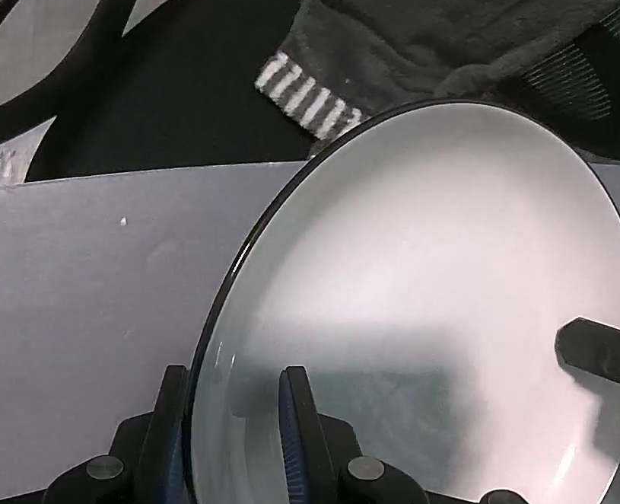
Operator: Estimate how far from the lens point (15, 451) is.
[A] 9 centimetres [B] 20 centimetres [C] 13 centimetres
Robot: [C]
Operator: How long would a straight line from point (508, 349) to point (294, 57) be?
[A] 33 centimetres [B] 55 centimetres
Robot: [A]
Operator: please estimate depth for point (72, 483)
[A] 6 centimetres [B] 2 centimetres [C] 1 centimetre [D] 4 centimetres
Robot: [A]
Operator: What is the distance between the camera and point (515, 331)?
[A] 15 centimetres [B] 9 centimetres
Robot: [A]
Operator: camera to point (317, 431) distance pls
[A] 5 centimetres [B] 9 centimetres
Robot: [B]
Operator: i need the depth for point (176, 304)
[A] 8 centimetres [B] 31 centimetres [C] 16 centimetres
Robot: [C]
Operator: So how far is point (15, 451) from point (515, 331)?
[A] 31 centimetres [B] 18 centimetres
Robot: [B]
Operator: From the camera, how far is point (508, 349)?
[A] 15 centimetres [B] 131 centimetres [C] 31 centimetres [D] 64 centimetres
Robot: [A]
